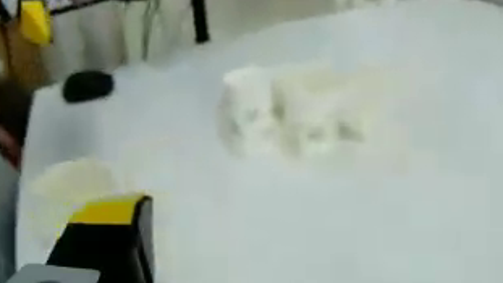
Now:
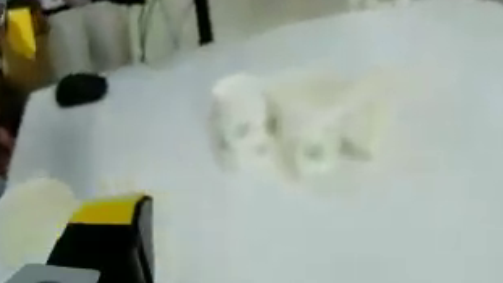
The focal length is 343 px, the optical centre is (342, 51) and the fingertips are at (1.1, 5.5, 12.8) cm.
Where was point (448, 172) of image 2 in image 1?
[438, 160]
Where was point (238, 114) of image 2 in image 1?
[247, 101]
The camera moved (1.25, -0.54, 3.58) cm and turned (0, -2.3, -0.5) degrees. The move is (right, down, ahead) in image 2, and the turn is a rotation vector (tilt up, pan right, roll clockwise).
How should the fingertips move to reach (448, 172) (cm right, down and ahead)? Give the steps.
Same point in image 1: (438, 160)
Lens distortion: too large to triangulate
Depth by eye ~ 34.2 cm
Right of the camera ~ 11.5 cm
Down from the camera ~ 13.1 cm
Offset = (right, down, depth) - fingertips = (11.5, 13.1, 34.2) - (1.1, 5.5, 12.8) = (10.4, 7.6, 21.4) cm
If I closed now, would that point be between the fingertips? no
